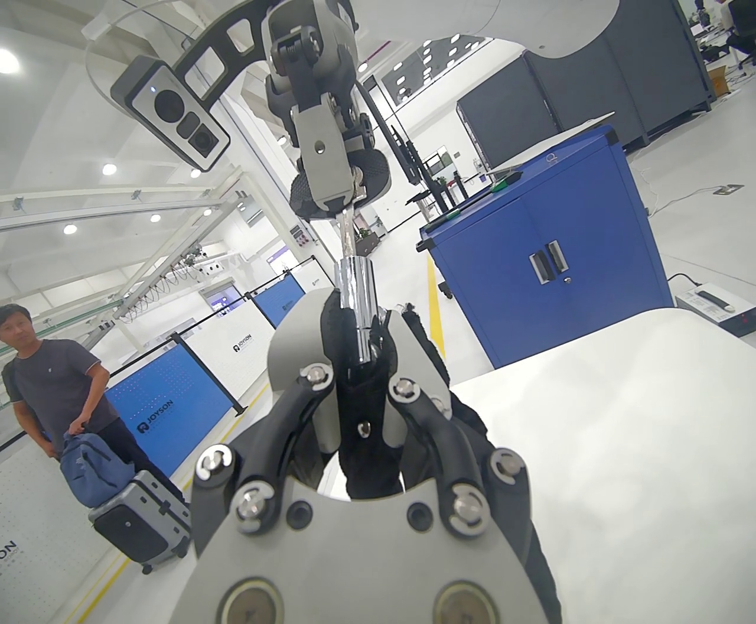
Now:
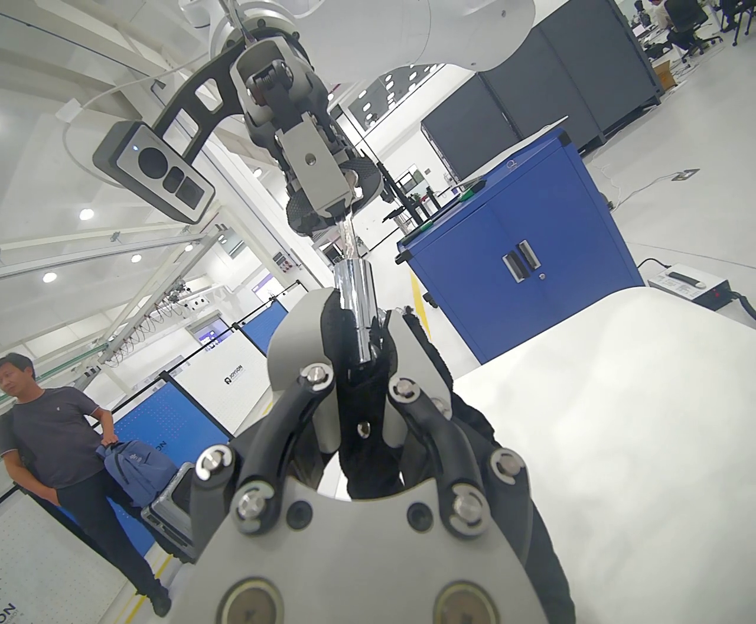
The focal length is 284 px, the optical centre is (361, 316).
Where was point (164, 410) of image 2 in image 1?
[173, 371]
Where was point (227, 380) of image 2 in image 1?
[235, 348]
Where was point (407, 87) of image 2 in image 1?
[445, 63]
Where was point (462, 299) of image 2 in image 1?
[481, 295]
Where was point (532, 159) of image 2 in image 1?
[575, 155]
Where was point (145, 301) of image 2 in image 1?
[162, 261]
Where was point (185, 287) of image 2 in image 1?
[201, 251]
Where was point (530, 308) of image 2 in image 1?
[550, 311]
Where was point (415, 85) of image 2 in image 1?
[454, 61]
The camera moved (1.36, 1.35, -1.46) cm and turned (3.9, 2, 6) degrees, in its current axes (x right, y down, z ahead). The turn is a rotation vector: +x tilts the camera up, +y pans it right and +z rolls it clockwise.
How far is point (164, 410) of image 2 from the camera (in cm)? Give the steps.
In image 1: (173, 371)
Lens distortion: small
With the camera's turn undone = (173, 371) rotated by (-3.9, -2, -6) degrees = (163, 414)
Disparity in y = 414 - 410 = 4 px, too small to triangulate
Depth ~ 278.6 cm
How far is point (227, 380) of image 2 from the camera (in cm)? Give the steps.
In image 1: (235, 348)
Lens distortion: small
With the camera's turn undone = (235, 348) rotated by (-3.9, -2, -6) degrees = (227, 382)
Disparity in y = 382 - 380 = 2 px, too small to triangulate
Depth ~ 360.9 cm
